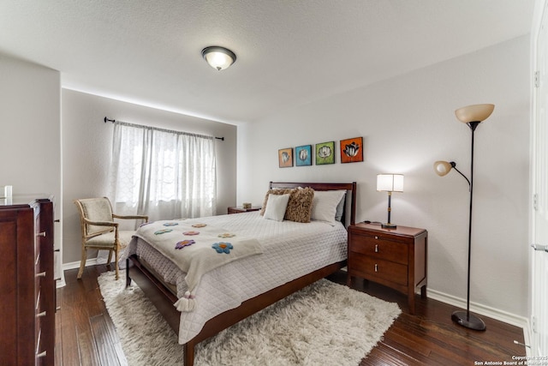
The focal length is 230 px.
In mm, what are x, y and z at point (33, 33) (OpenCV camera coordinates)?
(-2083, -1292, 2008)

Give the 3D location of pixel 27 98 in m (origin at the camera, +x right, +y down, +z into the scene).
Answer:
(-2.68, -0.92, 2.52)

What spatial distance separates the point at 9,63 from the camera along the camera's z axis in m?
2.42

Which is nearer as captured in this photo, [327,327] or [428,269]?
[327,327]

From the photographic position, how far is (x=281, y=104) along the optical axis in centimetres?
387

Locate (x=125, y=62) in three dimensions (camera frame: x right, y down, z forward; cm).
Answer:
(-159, -129, 247)

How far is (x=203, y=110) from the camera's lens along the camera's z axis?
4141mm

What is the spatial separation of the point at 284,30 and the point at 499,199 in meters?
2.44

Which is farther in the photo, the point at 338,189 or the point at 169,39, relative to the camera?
the point at 338,189

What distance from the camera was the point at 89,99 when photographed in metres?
3.35

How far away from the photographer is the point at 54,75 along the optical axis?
2650 mm

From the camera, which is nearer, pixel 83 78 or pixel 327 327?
pixel 327 327

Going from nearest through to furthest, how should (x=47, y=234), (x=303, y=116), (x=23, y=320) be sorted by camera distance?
(x=23, y=320), (x=47, y=234), (x=303, y=116)

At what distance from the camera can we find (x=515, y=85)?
204 centimetres

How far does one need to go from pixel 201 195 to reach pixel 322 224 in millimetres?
2613

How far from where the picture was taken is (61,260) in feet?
8.85

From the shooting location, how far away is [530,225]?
6.24ft

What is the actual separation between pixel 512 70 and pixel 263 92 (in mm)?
2633

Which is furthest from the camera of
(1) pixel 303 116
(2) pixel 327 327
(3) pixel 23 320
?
(1) pixel 303 116

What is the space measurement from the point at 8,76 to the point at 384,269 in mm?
4375

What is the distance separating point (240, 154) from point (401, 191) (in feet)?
11.5

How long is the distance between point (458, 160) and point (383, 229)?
1005mm

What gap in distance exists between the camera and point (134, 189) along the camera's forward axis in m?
3.75
